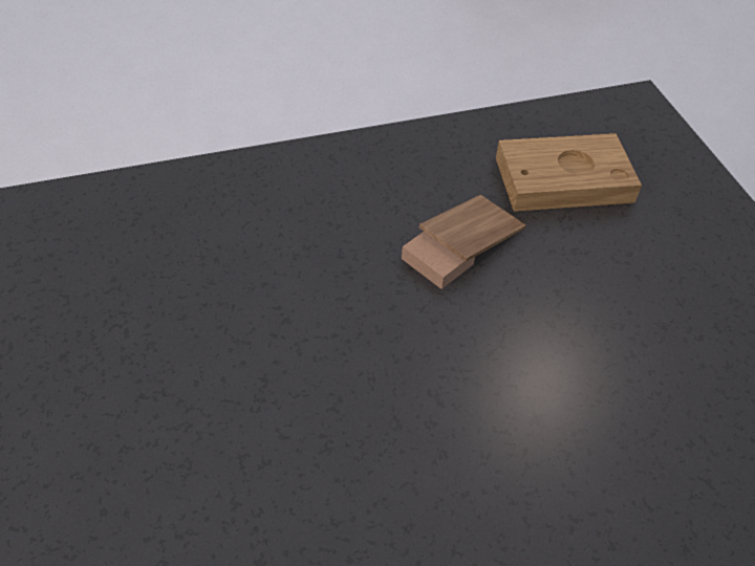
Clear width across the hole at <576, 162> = 51 mm
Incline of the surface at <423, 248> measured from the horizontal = 0°
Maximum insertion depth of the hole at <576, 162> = 10 mm
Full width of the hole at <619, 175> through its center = 26 mm
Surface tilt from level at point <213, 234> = 0°
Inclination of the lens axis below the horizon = 50°
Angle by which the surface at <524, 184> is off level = 0°
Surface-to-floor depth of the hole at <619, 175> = 4 mm
